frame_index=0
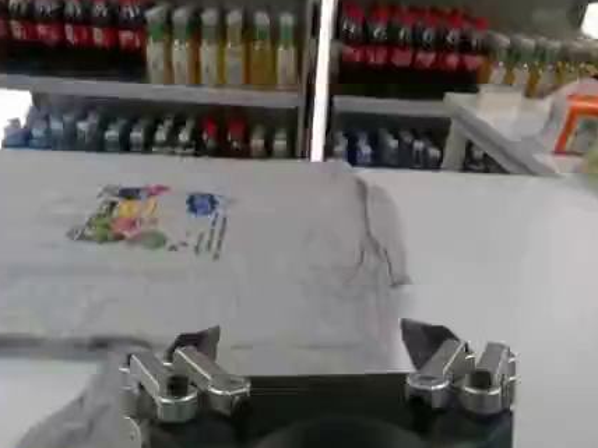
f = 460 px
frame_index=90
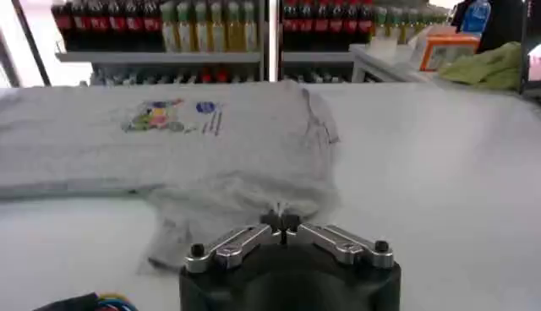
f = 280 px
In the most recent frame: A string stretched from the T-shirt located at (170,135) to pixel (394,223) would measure 0.311 m.
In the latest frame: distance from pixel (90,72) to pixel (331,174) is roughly 1.722 m
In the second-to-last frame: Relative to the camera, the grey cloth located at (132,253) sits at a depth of 0.424 m.
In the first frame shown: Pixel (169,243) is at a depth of 0.445 m.
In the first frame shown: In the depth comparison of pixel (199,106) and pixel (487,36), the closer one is pixel (487,36).
